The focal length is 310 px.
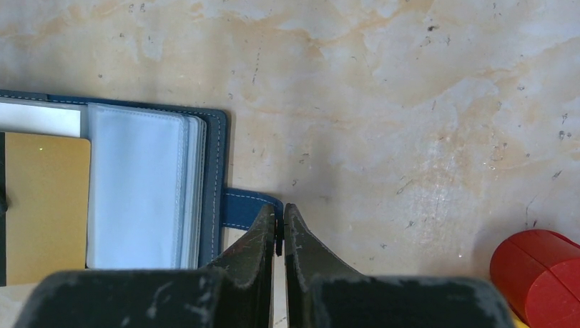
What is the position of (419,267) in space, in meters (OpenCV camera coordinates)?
(0.065, 0.052, 0.153)

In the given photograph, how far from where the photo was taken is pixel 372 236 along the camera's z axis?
6.12 inches

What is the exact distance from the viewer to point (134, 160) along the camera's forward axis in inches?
6.47

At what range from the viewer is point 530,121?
0.14 m

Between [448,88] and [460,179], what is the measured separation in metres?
0.04

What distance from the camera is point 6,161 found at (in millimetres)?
158

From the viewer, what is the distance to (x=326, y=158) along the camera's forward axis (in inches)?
6.10

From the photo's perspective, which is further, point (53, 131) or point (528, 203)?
point (53, 131)

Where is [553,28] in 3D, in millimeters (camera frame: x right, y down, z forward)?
(111, -57, 130)

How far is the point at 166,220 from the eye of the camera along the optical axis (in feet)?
0.54

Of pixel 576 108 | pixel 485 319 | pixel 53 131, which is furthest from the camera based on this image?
pixel 53 131

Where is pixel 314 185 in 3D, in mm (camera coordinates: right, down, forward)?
(12, 11, 158)

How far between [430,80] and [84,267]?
22.0 centimetres

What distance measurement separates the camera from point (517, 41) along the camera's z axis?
13.3cm

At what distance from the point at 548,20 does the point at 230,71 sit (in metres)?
0.14

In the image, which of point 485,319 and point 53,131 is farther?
point 53,131

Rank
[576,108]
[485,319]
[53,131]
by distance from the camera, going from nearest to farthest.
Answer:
[485,319], [576,108], [53,131]

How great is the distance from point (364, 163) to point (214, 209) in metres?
0.08

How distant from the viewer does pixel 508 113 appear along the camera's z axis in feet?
0.45

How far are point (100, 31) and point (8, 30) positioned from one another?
62 mm

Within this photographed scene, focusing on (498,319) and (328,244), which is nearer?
(498,319)

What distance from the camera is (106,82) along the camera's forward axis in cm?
17.3

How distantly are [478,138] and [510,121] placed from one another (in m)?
0.01
